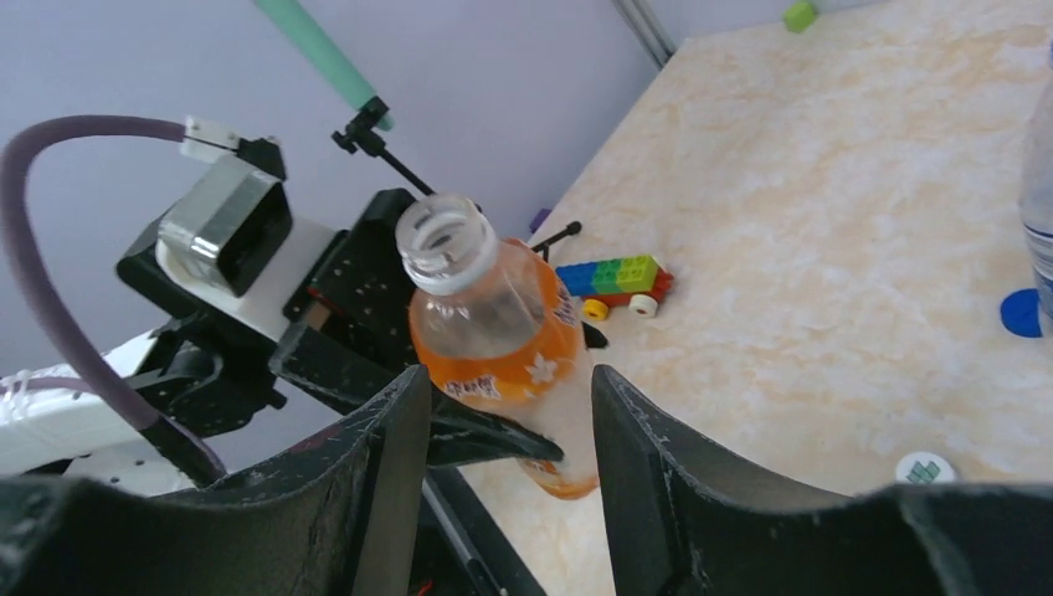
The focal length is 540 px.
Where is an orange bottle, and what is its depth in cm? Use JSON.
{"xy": [494, 325], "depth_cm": 18.1}
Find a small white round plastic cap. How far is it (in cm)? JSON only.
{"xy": [923, 468], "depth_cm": 31.8}
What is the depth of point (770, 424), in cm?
40.8
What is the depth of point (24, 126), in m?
0.548
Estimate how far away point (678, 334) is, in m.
0.517
